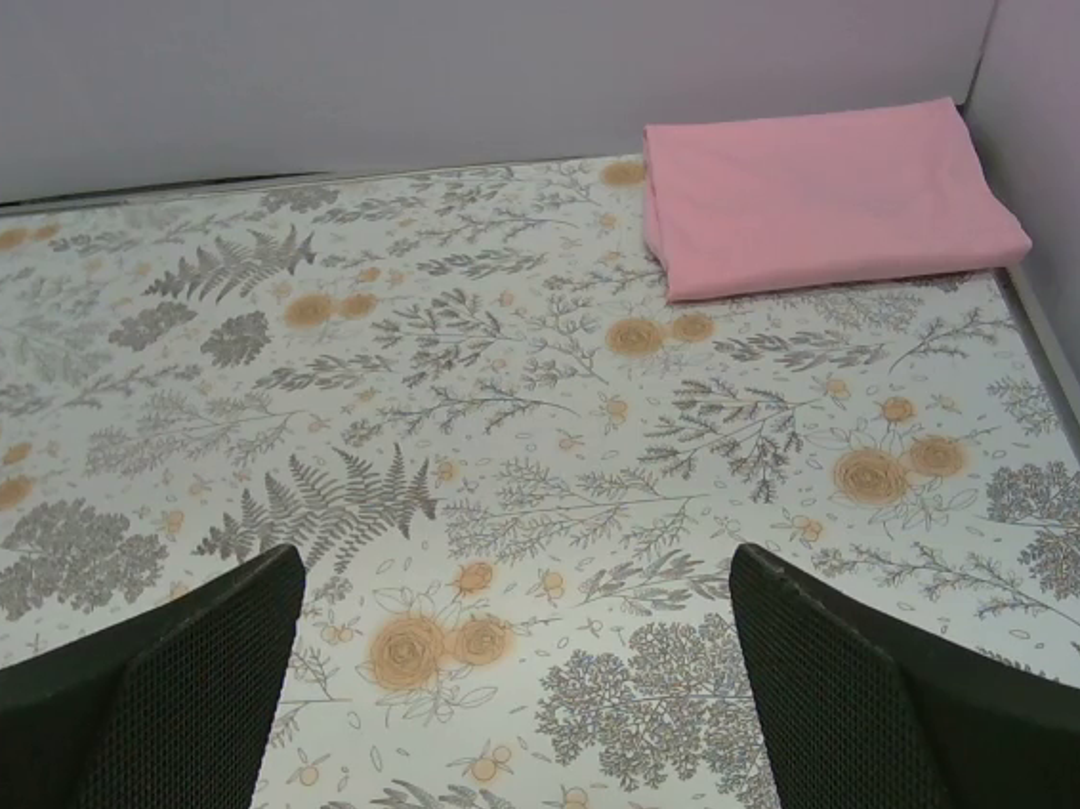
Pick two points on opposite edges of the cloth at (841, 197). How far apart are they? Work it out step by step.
Physical span ≈ 23.8 cm
Edge pixels: (645, 215), (985, 184)
Span in the image = √((985 - 645)² + (215 - 184)²) = 341 px
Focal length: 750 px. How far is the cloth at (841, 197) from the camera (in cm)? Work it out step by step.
Distance from the camera = focal length · physical span / span in the image = 750 · 23.8 / 341 = 52.3 cm
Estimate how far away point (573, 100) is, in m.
0.67
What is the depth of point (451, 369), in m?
0.53
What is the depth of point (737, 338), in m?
0.51
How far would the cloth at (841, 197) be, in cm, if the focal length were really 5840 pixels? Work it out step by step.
Distance from the camera = focal length · physical span / span in the image = 5840 · 23.8 / 341 = 407.6 cm
